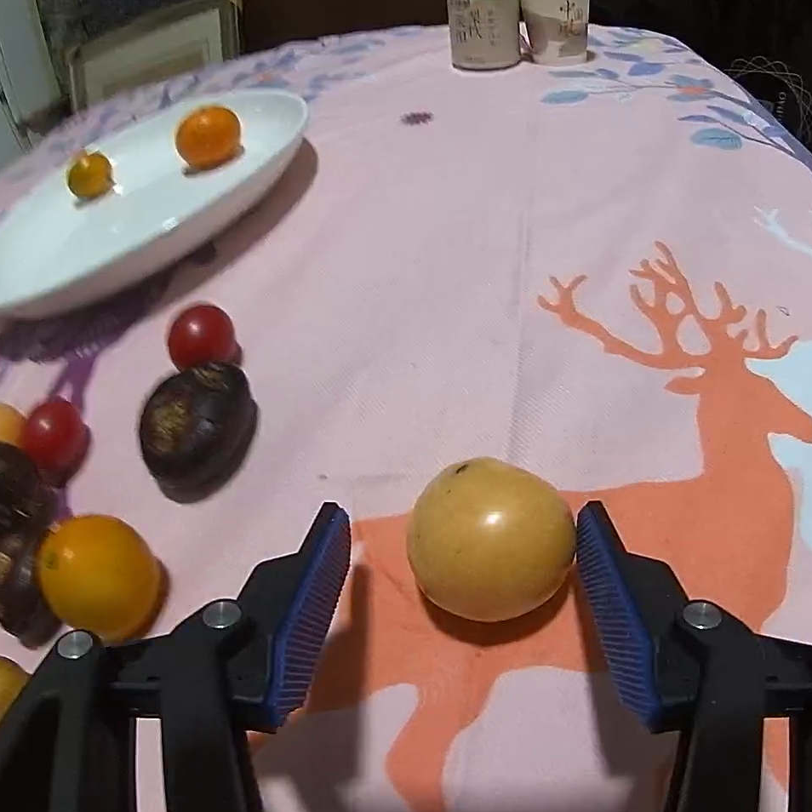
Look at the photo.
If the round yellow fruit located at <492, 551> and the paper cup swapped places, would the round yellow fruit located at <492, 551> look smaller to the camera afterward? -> yes
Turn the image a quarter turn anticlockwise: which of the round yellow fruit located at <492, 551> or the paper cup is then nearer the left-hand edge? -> the paper cup
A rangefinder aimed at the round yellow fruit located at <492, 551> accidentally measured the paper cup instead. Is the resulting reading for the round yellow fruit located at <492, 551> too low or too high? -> too high
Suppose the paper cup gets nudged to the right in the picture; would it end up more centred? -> no
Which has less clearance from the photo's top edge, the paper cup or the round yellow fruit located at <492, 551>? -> the paper cup
